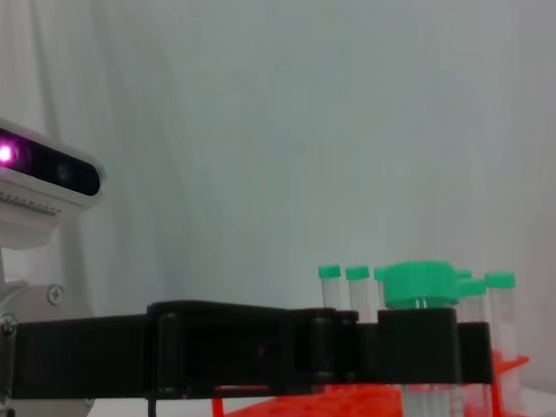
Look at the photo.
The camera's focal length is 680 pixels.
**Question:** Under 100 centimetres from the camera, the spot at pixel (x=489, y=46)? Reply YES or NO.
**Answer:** YES

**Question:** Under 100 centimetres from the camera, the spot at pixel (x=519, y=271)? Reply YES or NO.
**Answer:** YES

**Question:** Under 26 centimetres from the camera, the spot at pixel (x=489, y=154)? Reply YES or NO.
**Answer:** NO

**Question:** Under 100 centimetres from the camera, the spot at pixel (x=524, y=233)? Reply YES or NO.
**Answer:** YES

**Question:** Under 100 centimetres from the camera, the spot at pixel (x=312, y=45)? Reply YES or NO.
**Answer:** YES

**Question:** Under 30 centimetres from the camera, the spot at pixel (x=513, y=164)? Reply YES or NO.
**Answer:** NO

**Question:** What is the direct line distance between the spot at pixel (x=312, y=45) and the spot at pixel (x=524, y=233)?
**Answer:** 33.6 centimetres

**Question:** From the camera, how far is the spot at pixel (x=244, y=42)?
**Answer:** 89.2 centimetres

